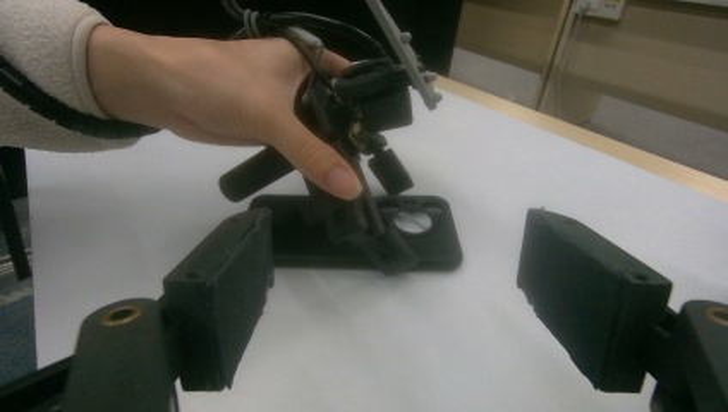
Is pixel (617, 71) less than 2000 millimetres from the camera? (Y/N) Y
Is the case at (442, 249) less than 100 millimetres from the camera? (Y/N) N
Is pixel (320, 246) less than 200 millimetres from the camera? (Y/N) N
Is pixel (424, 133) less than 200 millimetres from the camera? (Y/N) N
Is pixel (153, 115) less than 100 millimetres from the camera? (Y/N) N
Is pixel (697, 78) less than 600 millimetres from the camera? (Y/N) N
